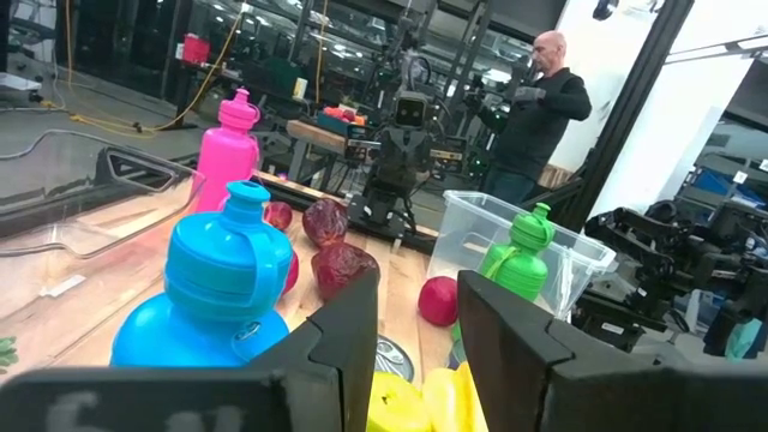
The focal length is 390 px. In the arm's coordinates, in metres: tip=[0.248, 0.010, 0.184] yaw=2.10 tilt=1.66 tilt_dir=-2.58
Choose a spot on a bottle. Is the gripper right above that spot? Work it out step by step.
Bottle: pixel (222, 299)
Going straight down, the gripper lands: below the picture
Offset right in the picture ≈ -0.060 m
Offset up in the picture ≈ 0.027 m
Picture right, in the arm's axes = (cos(yaw), sin(yaw)) = (cos(2.10), sin(2.10)) = (-0.505, 0.863)
Picture up, in the arm's axes = (-sin(yaw), cos(yaw)) = (-0.863, -0.505)
Move = offset right × picture right + offset up × picture up = -0.060 × (-0.505, 0.863) + 0.027 × (-0.863, -0.505) = (0.007, -0.065) m
New position = tip + move = (0.248, 0.010) + (0.007, -0.065) = (0.255, -0.055) m
Length of the move = √(0.007² + (-0.065)²) = 0.065 m
Lined up (within 0.02 m)? 0.065 ≥ 0.02, so no
